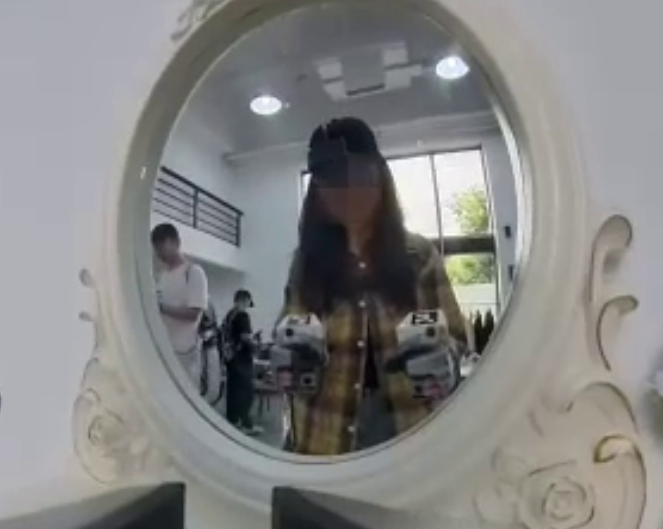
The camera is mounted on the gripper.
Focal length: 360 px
Operator: What's the depth of the spot at x=354, y=458 in this frame?
Robot: Approximately 32.3 centimeters
Operator: What's the depth of the spot at x=480, y=351 in this frame?
Robot: Approximately 31.0 centimeters
Operator: What's the depth of the spot at x=420, y=382 in this frame?
Robot: Approximately 33.0 centimeters
Operator: What's the depth of the spot at x=160, y=108 in this frame?
Robot: Approximately 45.4 centimeters
Operator: What's the depth of the spot at x=213, y=189 in this frame?
Robot: Approximately 44.6 centimeters
Operator: What's the depth of the spot at x=420, y=442 in this frame?
Robot: Approximately 29.2 centimeters
Operator: How far into the scene is the spot at x=511, y=387, counting from the camera?
Robot: Approximately 27.7 centimeters
